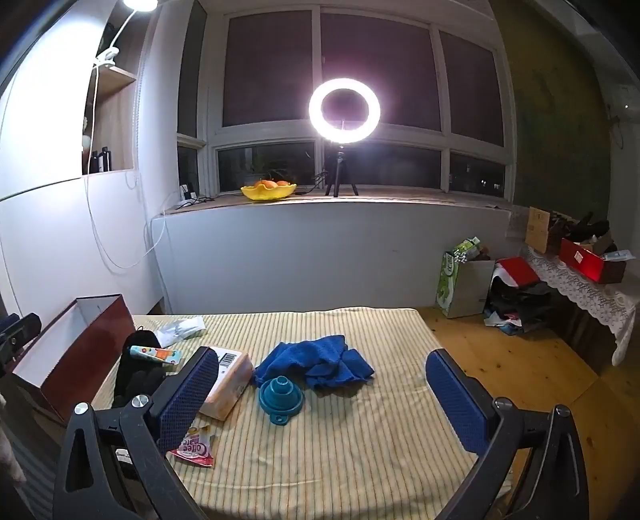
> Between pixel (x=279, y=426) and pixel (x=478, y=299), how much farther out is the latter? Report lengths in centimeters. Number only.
59.0
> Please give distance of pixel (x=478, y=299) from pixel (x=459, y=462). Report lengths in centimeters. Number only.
83.2
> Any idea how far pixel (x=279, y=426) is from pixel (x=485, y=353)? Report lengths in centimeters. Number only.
74.2
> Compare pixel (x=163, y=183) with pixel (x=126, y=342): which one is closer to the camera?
pixel (x=126, y=342)
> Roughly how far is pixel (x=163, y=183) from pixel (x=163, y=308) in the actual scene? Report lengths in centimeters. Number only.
52.9
